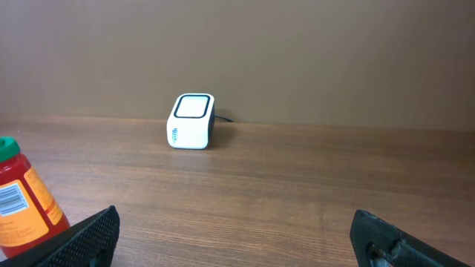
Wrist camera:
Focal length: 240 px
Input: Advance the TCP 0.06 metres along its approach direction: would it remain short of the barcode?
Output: yes
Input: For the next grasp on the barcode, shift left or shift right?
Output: left
